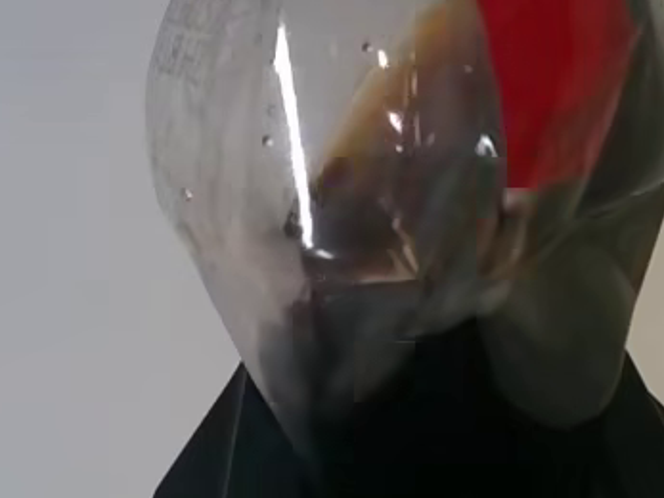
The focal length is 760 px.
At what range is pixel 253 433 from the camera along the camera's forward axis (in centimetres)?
6.7

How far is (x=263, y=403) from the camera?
69 millimetres

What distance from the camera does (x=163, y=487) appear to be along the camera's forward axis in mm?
63

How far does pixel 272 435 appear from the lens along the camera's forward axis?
0.067 metres
